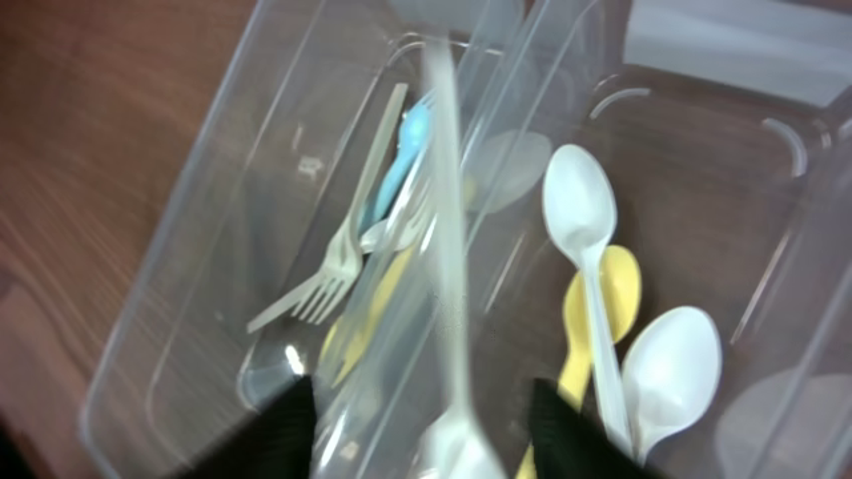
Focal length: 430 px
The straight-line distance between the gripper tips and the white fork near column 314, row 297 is 0.200 m.
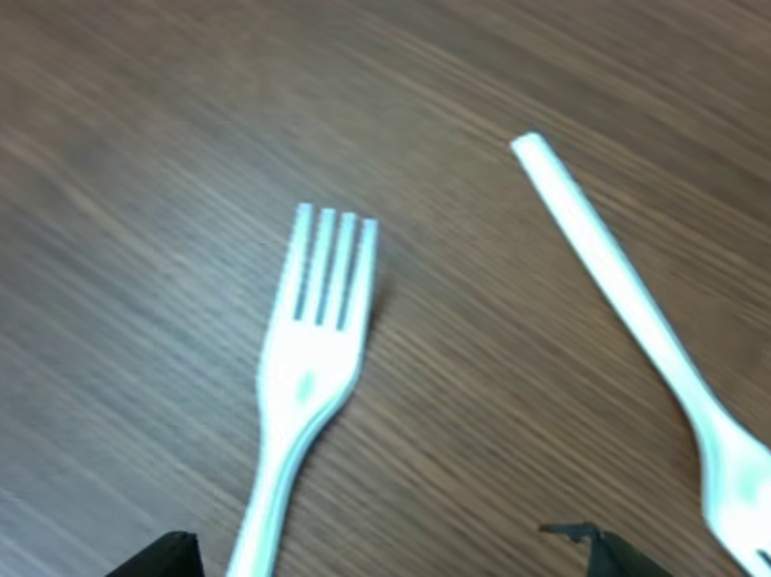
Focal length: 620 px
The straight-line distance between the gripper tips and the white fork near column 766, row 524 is 0.129 m.
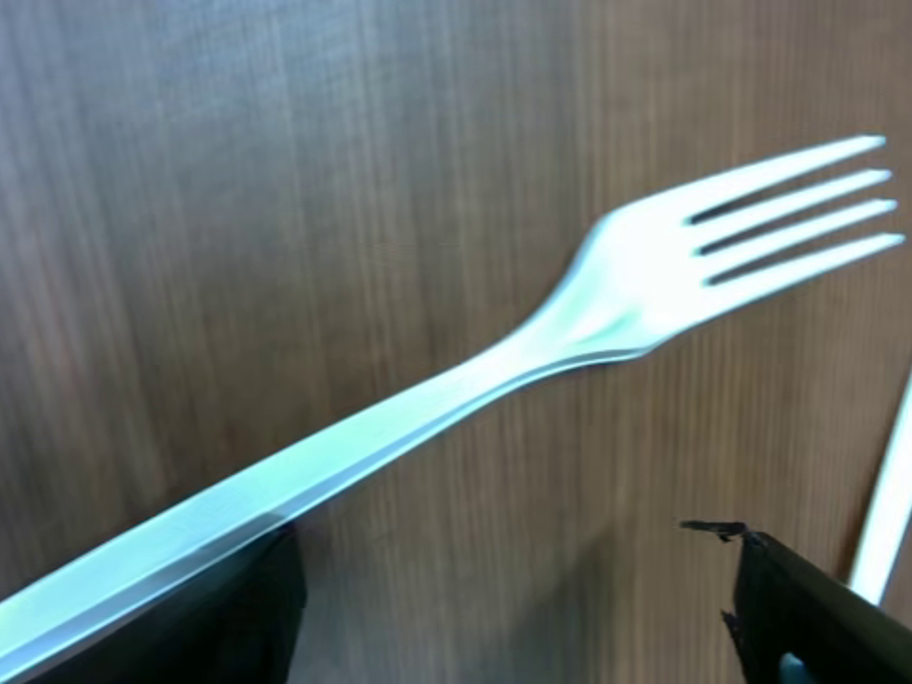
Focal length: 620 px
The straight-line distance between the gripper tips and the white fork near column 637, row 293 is 0.053 m.
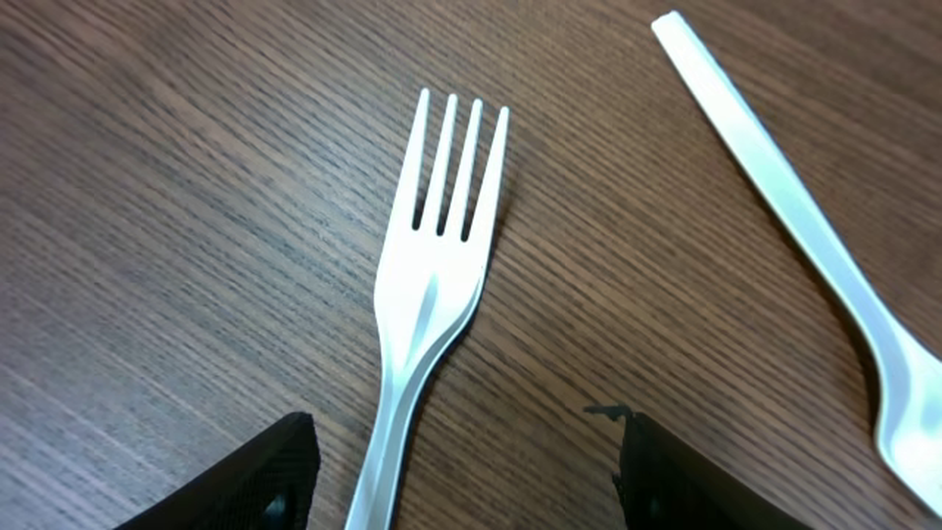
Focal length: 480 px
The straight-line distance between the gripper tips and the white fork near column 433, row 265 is 0.045 m.
